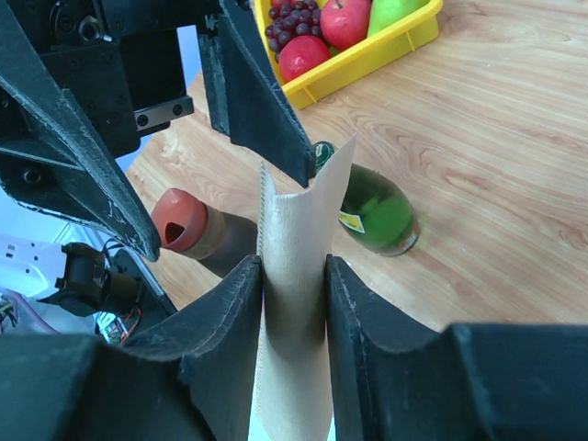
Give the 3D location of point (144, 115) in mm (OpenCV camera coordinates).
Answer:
(-74, -52, 194)

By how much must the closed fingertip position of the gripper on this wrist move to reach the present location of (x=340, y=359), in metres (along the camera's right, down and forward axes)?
(0.018, 0.018, -0.051)

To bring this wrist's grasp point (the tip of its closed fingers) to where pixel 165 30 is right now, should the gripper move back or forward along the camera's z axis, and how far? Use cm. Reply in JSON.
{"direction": "forward", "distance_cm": 3.3}

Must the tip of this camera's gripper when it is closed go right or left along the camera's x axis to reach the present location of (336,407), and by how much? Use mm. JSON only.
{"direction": "right", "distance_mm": 18}

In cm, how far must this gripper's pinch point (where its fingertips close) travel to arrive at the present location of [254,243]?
38.1

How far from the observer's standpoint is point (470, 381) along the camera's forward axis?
3.4cm

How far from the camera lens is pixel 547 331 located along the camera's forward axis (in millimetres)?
35

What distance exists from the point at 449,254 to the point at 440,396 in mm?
400

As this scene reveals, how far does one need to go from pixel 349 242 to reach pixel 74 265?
361 mm

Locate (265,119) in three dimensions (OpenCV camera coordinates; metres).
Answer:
(-0.013, -0.043, 0.170)

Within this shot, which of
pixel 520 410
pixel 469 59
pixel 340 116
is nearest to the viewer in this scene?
pixel 520 410

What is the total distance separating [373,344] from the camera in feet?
0.22

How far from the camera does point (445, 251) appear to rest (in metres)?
0.41

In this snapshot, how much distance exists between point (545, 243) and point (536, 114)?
0.472 feet

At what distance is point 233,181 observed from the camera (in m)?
0.62

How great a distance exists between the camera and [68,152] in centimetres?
13.5

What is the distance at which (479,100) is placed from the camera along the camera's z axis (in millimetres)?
455

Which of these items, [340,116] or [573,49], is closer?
[573,49]

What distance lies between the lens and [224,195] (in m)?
0.62

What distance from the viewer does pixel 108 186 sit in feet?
0.40

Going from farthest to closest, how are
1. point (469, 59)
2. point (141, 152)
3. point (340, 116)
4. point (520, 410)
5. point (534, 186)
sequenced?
point (141, 152), point (340, 116), point (469, 59), point (534, 186), point (520, 410)

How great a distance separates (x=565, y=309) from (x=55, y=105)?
0.40 meters

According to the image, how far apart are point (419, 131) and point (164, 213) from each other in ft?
1.06

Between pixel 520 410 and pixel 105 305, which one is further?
pixel 105 305

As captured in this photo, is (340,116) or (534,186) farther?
(340,116)

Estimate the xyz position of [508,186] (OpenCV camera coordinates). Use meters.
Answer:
(0.221, -0.035, 0.405)

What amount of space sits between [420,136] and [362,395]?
0.45m
